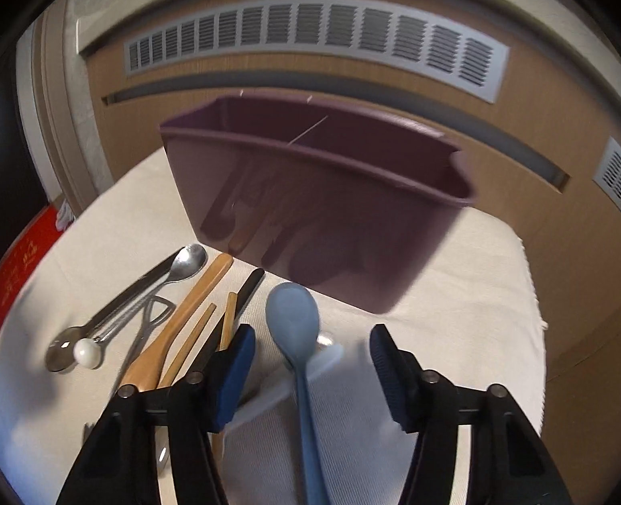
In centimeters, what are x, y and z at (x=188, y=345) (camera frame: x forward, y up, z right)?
(13.6, -5.9, -7.9)

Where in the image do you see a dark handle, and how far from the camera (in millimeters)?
[250, 285], 171 millimeters

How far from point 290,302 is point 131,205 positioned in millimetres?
227

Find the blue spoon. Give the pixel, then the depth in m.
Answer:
(295, 324), 0.144 m

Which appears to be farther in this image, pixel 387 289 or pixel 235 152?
pixel 387 289

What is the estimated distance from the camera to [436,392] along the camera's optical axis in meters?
0.065

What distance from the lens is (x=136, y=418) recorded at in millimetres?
50

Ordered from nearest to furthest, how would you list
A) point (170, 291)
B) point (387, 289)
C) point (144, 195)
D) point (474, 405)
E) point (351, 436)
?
point (474, 405), point (351, 436), point (387, 289), point (170, 291), point (144, 195)

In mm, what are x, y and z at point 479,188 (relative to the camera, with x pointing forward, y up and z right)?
(257, 85, 216)

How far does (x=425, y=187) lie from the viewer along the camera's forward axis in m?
0.088

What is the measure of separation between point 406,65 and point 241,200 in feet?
0.766

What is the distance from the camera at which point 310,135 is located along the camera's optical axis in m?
0.167

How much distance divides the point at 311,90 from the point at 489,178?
9.85 inches

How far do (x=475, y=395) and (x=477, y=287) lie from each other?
0.488 feet

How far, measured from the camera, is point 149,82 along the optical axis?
294mm

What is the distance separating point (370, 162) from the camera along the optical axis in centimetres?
16.2

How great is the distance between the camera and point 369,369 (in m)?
0.137

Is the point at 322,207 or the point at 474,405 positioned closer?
the point at 474,405

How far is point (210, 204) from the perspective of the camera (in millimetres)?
152
